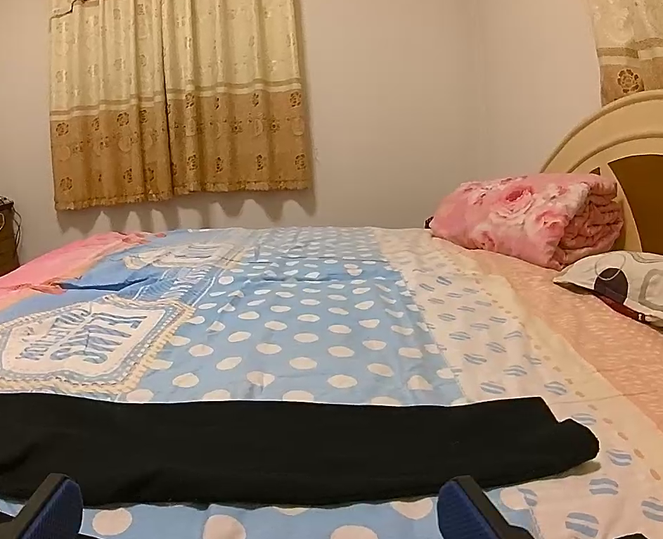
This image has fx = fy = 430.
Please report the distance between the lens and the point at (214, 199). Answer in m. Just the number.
2.34
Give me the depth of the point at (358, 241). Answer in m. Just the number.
1.29
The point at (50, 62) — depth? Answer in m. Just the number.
1.99
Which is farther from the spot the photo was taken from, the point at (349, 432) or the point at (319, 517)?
point at (349, 432)
